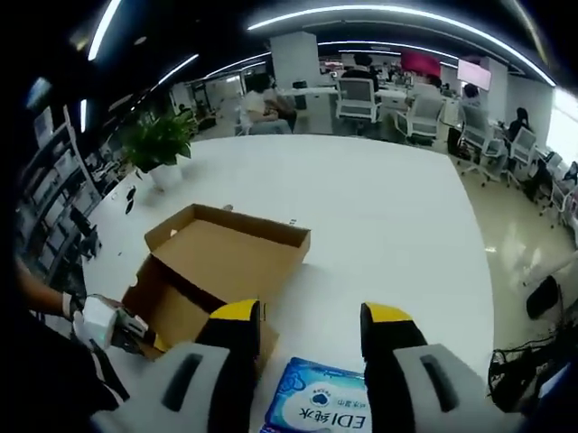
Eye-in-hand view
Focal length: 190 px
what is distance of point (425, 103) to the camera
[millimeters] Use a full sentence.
The range from the camera to point (425, 103) is 1441 millimeters.

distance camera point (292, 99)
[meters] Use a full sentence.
The estimated depth of point (292, 99) from the camera is 2.669 meters.

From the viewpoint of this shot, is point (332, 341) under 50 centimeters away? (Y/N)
Y

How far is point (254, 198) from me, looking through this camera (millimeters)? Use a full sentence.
The distance from the camera to point (254, 198) is 548 millimeters.

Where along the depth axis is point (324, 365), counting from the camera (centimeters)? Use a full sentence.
Point (324, 365) lies at roughly 22.1 centimeters from the camera.

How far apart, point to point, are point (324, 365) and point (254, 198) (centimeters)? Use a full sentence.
Measured point to point, point (324, 365) and point (254, 198) are 46.4 centimeters apart.

